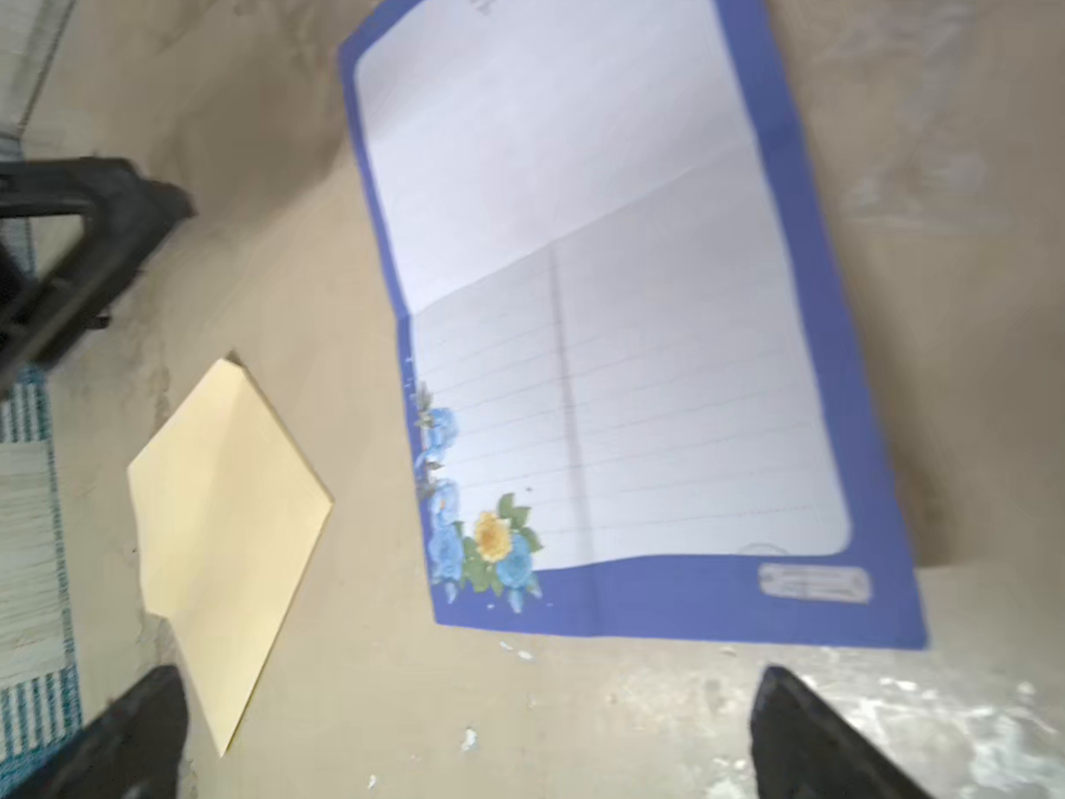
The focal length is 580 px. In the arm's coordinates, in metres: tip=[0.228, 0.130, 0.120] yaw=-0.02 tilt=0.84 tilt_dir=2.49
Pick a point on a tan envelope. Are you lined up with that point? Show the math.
Tan envelope: at (227, 526)
Going straight down, the gripper lands at: (720, 554)
Gap right in the image ~ -0.317 m
Gap up in the image ~ -0.045 m, ignoring height (the point only appears above the landing spot because of the viewpoint)
Image right, in the arm's axes = (cos(yaw), sin(yaw)) = (cos(-0.02), sin(-0.02)) = (1.000, -0.020)
Image up, in the arm's axes = (-sin(yaw), cos(yaw)) = (0.020, 1.000)
Move = gap right * image right + gap up * image up = -0.317 * (1.000, -0.020) + (-0.045) * (0.020, 1.000) = (-0.318, -0.039) m
New position = tip + move = (0.228, 0.130) + (-0.318, -0.039) = (-0.090, 0.091) m
Distance to move = sqrt((-0.318)**2 + (-0.039)**2) = 0.320 m
Lined up (within 0.02 m)? 0.320 >= 0.02, so no
